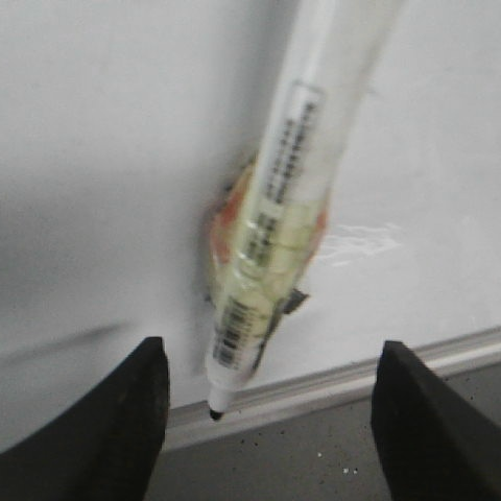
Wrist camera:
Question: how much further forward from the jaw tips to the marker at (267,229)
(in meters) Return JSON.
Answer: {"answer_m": 0.005}

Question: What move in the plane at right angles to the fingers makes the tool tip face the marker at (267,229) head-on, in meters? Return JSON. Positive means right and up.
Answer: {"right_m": -0.001, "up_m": 0.034}

